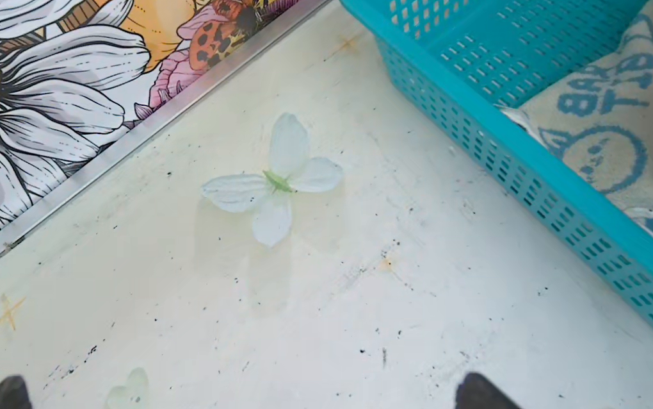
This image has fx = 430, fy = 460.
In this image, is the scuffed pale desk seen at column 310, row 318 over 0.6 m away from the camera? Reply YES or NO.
NO
